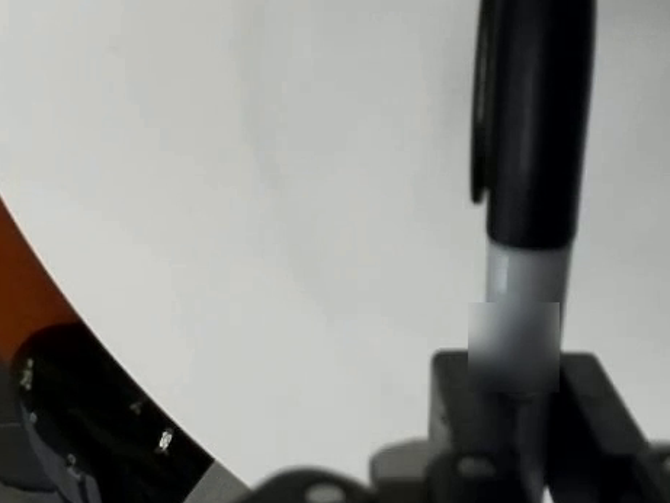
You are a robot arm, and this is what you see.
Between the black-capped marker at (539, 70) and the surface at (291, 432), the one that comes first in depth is the black-capped marker at (539, 70).
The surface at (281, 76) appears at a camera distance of 15.9 inches.
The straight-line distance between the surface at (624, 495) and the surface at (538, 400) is 1.2 inches.
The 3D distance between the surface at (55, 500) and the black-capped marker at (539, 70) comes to 94.5 inches.
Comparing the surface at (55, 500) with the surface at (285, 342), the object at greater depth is the surface at (55, 500).
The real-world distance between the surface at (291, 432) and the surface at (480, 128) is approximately 15.4 inches.
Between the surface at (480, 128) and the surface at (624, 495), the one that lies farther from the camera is the surface at (480, 128).
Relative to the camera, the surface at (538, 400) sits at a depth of 6.2 inches.
